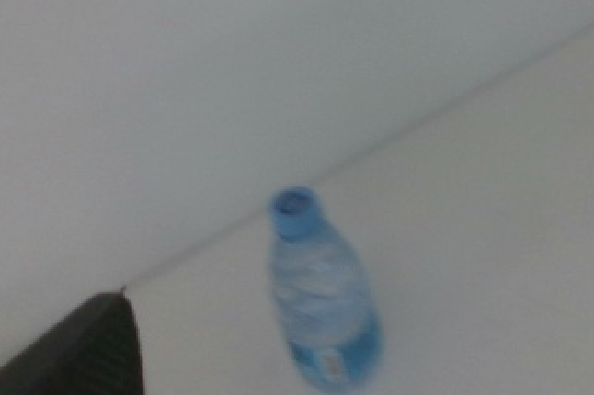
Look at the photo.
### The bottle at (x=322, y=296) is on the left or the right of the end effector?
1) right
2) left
2

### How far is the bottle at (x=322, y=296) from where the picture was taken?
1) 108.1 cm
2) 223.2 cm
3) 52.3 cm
3

